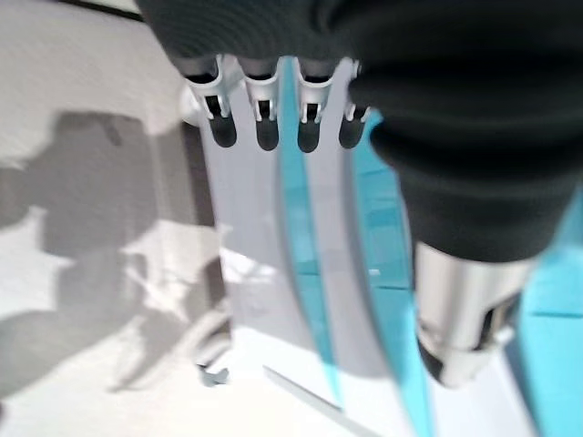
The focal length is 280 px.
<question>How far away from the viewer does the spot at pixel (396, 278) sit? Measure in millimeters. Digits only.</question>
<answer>270</answer>
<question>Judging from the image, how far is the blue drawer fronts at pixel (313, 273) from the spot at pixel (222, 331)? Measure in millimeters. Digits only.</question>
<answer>395</answer>
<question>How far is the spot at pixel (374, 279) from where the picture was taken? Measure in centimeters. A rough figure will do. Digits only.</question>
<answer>29</answer>
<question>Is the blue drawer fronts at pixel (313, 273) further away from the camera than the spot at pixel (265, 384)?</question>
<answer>No</answer>
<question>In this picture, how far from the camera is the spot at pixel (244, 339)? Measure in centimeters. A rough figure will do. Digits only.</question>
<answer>54</answer>
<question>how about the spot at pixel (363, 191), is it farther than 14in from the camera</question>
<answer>No</answer>
